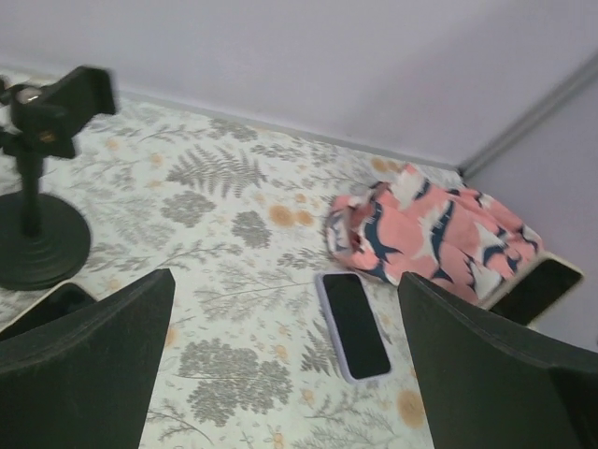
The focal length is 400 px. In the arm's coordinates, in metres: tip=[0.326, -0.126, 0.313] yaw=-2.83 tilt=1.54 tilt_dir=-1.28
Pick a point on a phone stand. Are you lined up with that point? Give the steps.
Phone stand: at (25, 233)
Spot straight below the gripper: (133, 432)
Error right in the image ≈ -0.145 m
Error up in the image ≈ 0.159 m
Image right, in the arm's axes = (cos(yaw), sin(yaw)) = (cos(-2.83), sin(-2.83)) = (-0.952, -0.307)
Image up, in the arm's axes = (-sin(yaw), cos(yaw)) = (0.307, -0.952)
Move = error right × image right + error up × image up = -0.145 × (-0.952, -0.307) + 0.159 × (0.307, -0.952) = (0.187, -0.107) m
New position = tip + move = (0.326, -0.126) + (0.187, -0.107) = (0.513, -0.233) m
Length of the move = √(0.187² + (-0.107)²) = 0.215 m
Lined up (within 0.02 m)? 0.215 ≥ 0.02, so no
